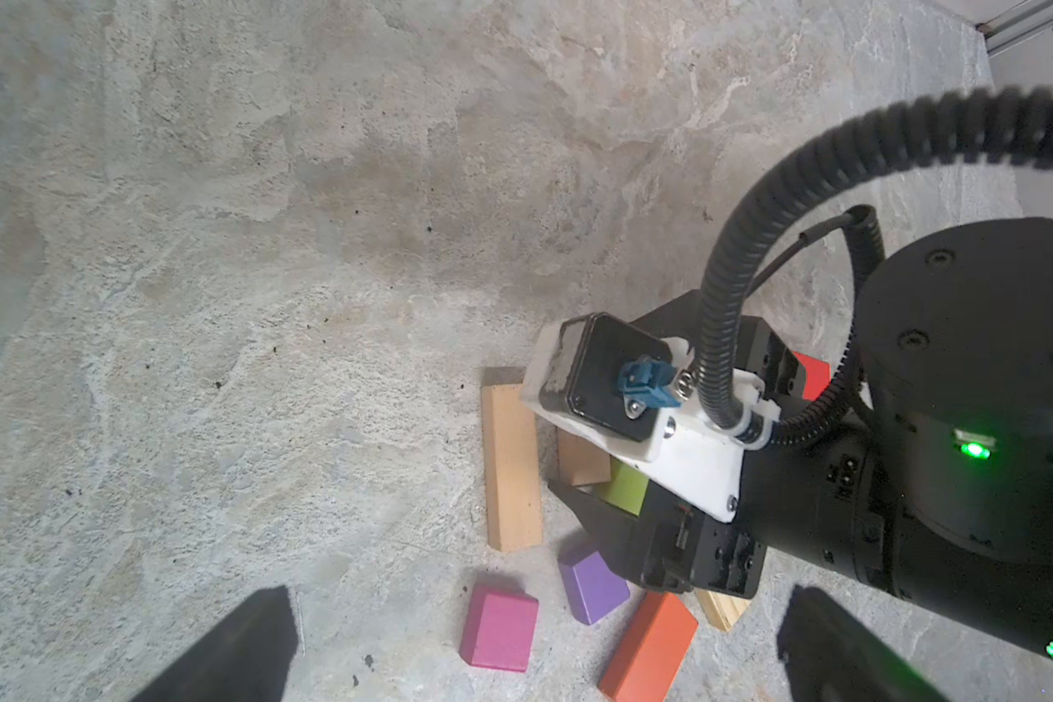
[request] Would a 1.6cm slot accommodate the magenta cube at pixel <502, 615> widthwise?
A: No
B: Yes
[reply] A: No
